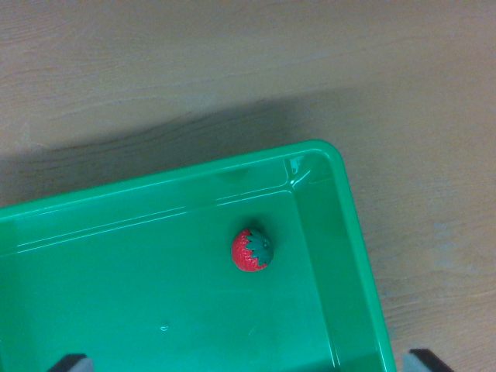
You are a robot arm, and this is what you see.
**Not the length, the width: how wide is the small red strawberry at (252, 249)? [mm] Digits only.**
43

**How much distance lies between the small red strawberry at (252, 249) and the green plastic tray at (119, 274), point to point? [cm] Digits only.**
15.1

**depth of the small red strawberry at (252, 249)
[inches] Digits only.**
19.0

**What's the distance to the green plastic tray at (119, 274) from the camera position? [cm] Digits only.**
51.6

